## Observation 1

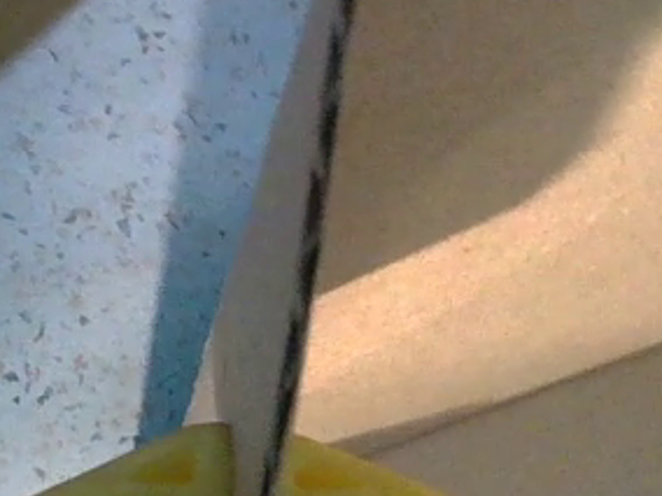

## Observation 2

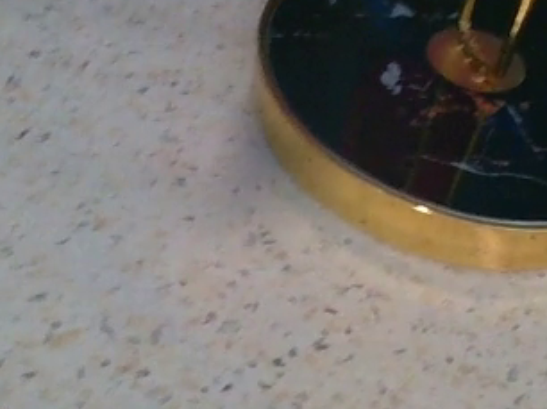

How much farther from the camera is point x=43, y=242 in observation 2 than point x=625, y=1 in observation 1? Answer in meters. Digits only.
0.128
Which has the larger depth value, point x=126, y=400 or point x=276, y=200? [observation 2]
point x=276, y=200
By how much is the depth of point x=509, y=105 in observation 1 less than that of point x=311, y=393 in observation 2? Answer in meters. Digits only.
0.096
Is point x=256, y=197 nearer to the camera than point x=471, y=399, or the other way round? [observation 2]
point x=471, y=399
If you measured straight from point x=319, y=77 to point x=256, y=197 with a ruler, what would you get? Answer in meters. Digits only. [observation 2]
0.044
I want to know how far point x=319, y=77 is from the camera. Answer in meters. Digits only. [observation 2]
0.226
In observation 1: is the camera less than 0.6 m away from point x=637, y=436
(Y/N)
Y
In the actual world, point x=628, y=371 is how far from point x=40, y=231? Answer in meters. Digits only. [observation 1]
0.149
